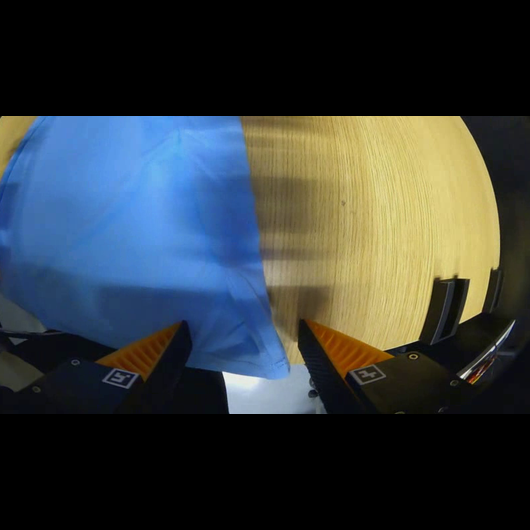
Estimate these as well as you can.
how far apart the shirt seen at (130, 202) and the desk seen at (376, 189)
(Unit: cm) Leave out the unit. 19.2
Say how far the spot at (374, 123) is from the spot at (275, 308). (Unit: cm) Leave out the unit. 21.5
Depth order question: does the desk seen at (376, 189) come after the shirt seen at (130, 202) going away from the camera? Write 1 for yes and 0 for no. 1
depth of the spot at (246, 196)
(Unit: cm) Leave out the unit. 13.5
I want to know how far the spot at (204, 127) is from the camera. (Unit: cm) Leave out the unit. 12.6
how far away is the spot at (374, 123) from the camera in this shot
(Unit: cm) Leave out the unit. 14.6
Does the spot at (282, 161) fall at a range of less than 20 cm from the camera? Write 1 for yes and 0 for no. 1
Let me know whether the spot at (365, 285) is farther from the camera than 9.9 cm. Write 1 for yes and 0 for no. 1
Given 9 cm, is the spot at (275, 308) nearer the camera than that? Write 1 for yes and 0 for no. 0
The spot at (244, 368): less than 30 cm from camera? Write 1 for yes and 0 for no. 1
